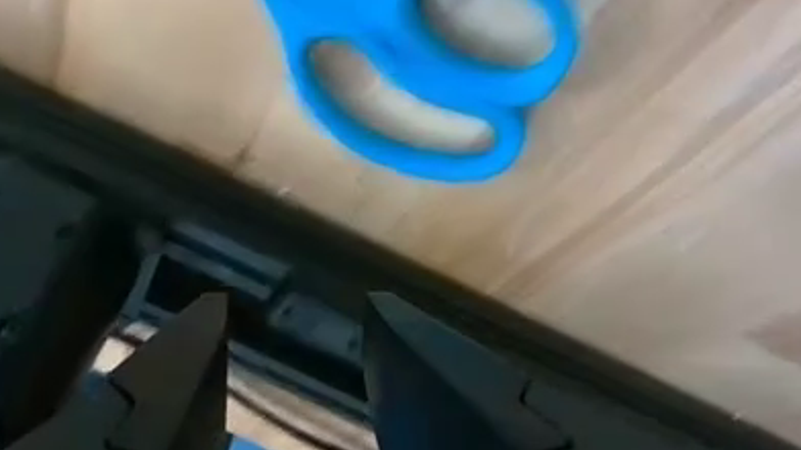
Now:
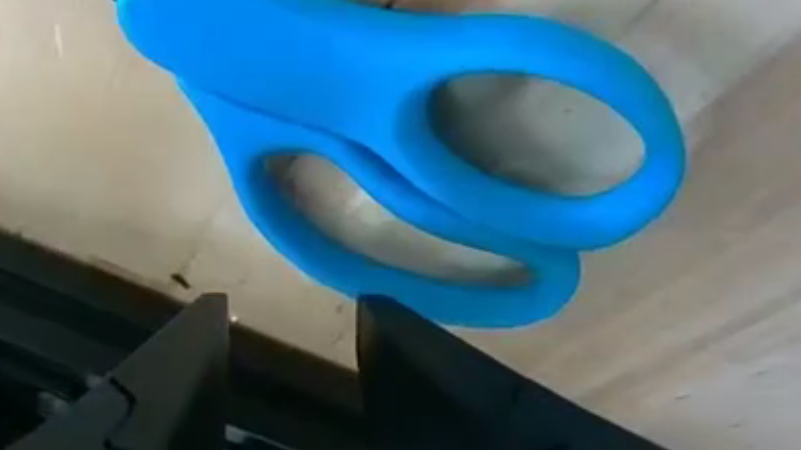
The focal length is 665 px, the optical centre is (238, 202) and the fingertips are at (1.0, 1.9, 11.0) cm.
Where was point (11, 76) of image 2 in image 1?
out of view
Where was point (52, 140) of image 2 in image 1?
[161, 42]
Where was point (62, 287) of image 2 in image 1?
[158, 158]
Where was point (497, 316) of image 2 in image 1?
[474, 170]
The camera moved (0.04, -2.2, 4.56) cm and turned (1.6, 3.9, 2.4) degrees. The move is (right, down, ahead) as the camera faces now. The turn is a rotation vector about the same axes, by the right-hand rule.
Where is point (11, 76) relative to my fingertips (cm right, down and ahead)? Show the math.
In image 1: out of view, so can't triangulate
Depth ≈ 9.8 cm
Right of the camera = (x - centre x) * depth / focal length = (11 - 238) * 9.8 / 665 = -3.3 cm
Down from the camera = (y - centre y) * depth / focal length = (76 - 202) * 9.8 / 665 = -1.9 cm
Offset = (right, down, depth) - fingertips = (-3.3, -1.9, 9.8) - (1.0, 1.9, 11.0) = (-4.3, -3.8, -1.2) cm
Would the fingertips close on that exact spot? no
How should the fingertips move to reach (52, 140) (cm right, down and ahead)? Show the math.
In image 1: (161, 42)
Lens distortion: small
With the camera's turn undone = (161, 42) rotated by (-1.6, -3.9, -2.4) degrees = (109, 64)
Disparity in y = 64 - 140 = -76 px
Pixels from centre = 64 - 202 = -138 px
Depth = (focal length * move down - pixels from centre * move ahead) / disparity = (665 * (-2.2) - (-138) * 4.56) / (-76) = (-1463 - (-629.28)) / (-76) = -833.72 / (-76) = 11.0 cm
Right of the camera = (x - centre x) * depth / focal length = (52 - 238) * 11.0 / 665 = -3.1 cm
Down from the camera = (y - centre y) * depth / focal length = (140 - 202) * 11.0 / 665 = -1.0 cm
Offset = (right, down, depth) - fingertips = (-3.1, -1.0, 11.0) - (1.0, 1.9, 11.0) = (-4.1, -2.9, 0.0) cm
Would the fingertips close on that exact spot? no
